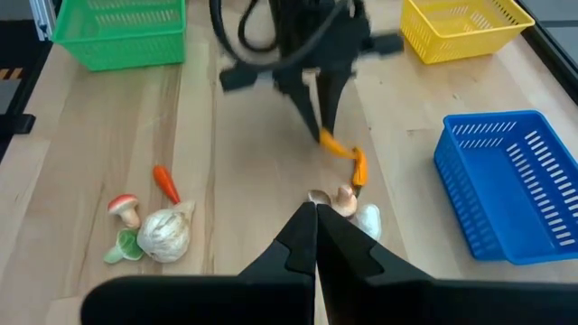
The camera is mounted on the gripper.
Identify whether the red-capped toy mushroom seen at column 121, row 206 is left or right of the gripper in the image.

left

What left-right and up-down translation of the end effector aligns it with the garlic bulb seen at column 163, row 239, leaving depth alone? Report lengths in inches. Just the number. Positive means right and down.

[-4.6, 3.5]

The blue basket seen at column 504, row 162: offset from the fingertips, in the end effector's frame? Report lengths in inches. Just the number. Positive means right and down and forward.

[9.5, 2.5, 8.9]

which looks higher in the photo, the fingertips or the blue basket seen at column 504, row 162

the blue basket seen at column 504, row 162

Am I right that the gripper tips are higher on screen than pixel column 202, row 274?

yes

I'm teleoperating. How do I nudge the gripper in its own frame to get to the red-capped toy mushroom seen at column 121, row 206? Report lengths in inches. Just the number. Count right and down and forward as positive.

[-6.7, 3.1, 5.8]

